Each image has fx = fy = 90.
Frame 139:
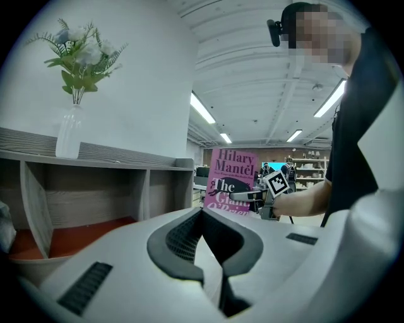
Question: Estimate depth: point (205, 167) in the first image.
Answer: 270.1 centimeters.

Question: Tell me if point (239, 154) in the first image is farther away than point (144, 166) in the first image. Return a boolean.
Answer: True

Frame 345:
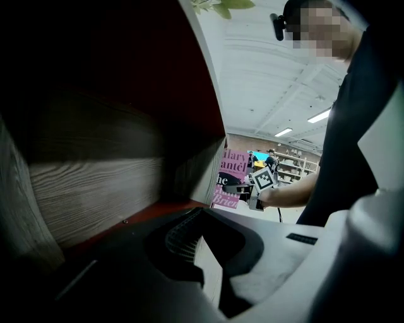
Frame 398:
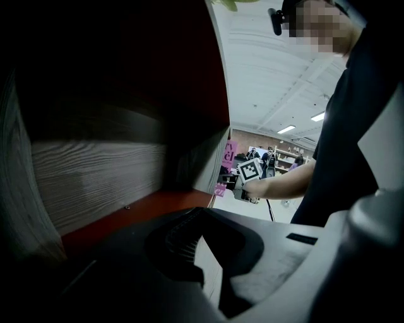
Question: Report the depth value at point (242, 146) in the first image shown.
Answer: 418.9 centimeters.

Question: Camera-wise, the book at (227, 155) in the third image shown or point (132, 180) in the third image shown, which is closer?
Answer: Point (132, 180) in the third image shown.

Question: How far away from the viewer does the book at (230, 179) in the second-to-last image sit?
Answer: 38.3 centimeters.

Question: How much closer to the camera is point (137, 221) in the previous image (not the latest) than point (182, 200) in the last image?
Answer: 7.0 centimeters.

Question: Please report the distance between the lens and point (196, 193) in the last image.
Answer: 25.7 centimeters.

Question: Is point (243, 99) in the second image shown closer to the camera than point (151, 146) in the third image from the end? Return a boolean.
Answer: False

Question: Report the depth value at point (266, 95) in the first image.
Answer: 158.0 centimeters.

